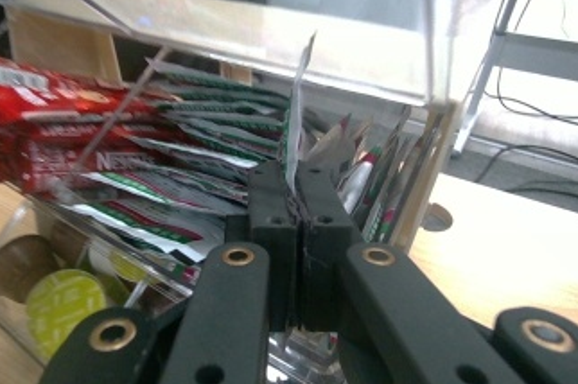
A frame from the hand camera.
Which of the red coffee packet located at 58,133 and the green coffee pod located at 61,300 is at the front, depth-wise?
the red coffee packet

